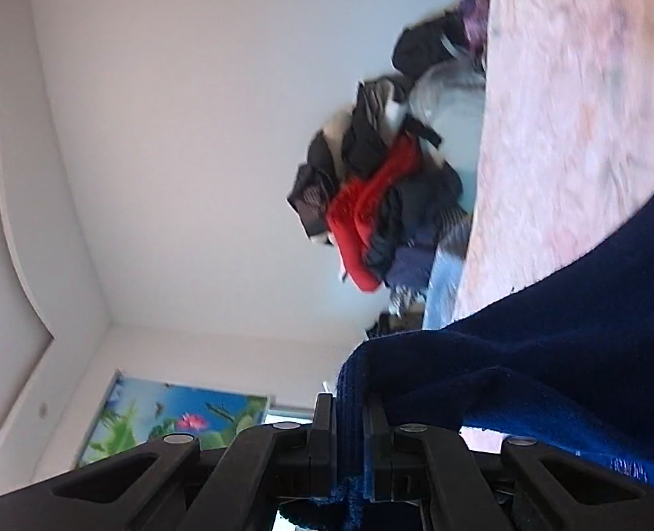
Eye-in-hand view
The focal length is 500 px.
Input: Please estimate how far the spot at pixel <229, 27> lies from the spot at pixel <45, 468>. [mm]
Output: approximately 2816 millimeters
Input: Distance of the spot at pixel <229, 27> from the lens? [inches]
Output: approximately 88.2 inches
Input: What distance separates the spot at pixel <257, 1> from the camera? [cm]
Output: approximately 214.7 centimeters
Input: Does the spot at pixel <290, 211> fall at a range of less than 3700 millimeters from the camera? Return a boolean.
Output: true
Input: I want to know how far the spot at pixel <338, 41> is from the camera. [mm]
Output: approximately 2213 millimeters
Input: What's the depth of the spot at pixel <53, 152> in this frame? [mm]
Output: approximately 2727 millimeters
